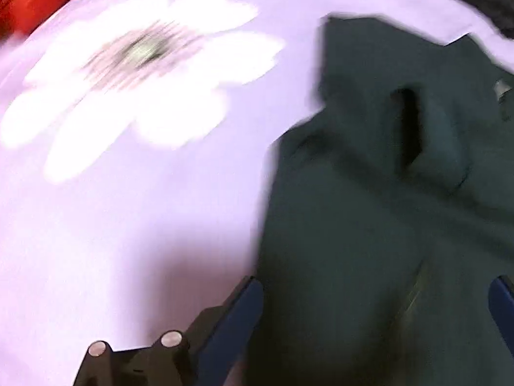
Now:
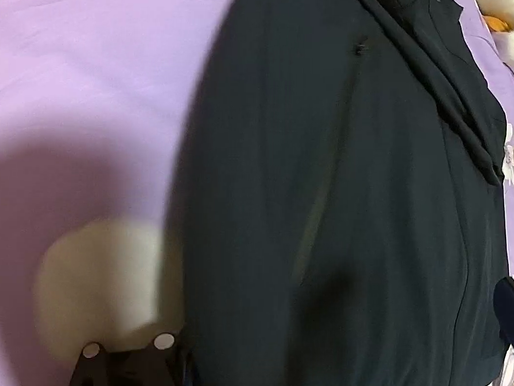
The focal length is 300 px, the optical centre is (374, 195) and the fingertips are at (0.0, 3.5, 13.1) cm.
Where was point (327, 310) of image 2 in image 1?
out of view
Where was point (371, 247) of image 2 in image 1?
out of view
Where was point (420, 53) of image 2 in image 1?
[494, 228]
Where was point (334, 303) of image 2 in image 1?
out of view
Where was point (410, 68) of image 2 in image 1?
[486, 249]
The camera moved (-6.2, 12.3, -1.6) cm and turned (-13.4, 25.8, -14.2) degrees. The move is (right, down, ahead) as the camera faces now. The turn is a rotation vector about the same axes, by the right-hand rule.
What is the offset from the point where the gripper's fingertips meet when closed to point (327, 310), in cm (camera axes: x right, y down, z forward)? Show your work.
Same point in image 1: out of view, so can't triangulate
Depth by eye ≈ 13.2 cm
Right of the camera ≈ -2.2 cm
Down from the camera ≈ 5.4 cm
Offset = (right, down, depth) - fingertips = (-2.2, 5.4, 13.2) - (0.0, 3.5, 13.1) = (-2.2, 1.9, 0.1) cm
If I closed now, would that point be between the fingertips? no
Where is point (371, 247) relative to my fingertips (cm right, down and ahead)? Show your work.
Same point in image 1: out of view, so can't triangulate
Depth by eye ≈ 17.1 cm
Right of the camera = (x - centre x) · depth / focal length = (371 - 374) · 17.1 / 300 = -0.2 cm
Down from the camera = (y - centre y) · depth / focal length = (247 - 195) · 17.1 / 300 = 3.0 cm
Offset = (right, down, depth) - fingertips = (-0.2, 3.0, 17.1) - (0.0, 3.5, 13.1) = (-0.2, -0.5, 4.0) cm
If I closed now, would that point be between the fingertips? no
